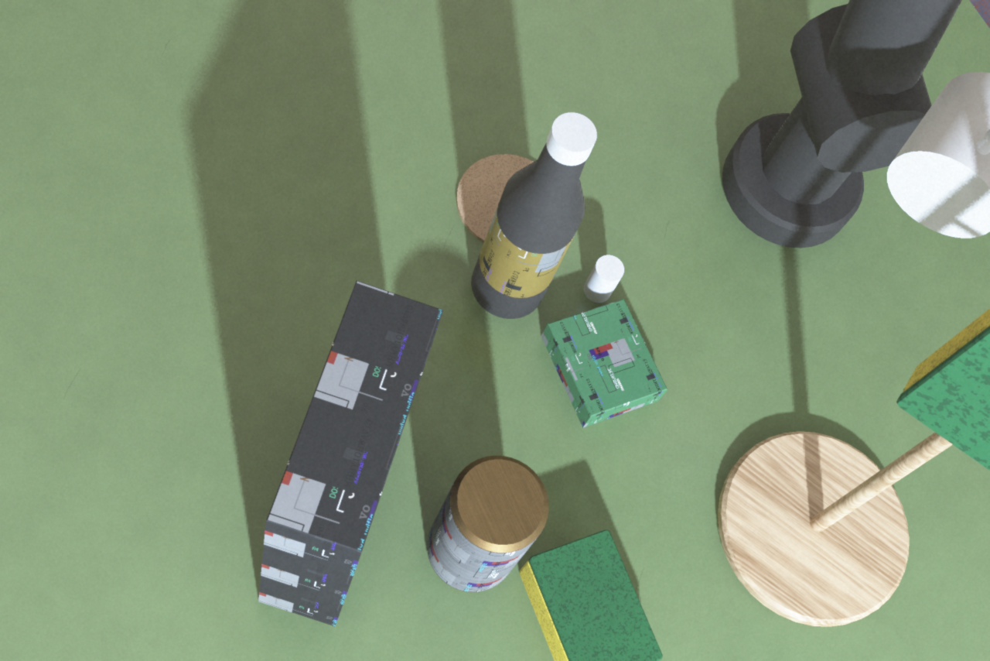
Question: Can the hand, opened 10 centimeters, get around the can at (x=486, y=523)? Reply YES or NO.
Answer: YES.

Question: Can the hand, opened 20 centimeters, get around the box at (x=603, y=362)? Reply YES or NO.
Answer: YES.

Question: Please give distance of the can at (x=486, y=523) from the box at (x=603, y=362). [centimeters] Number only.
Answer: 21.6

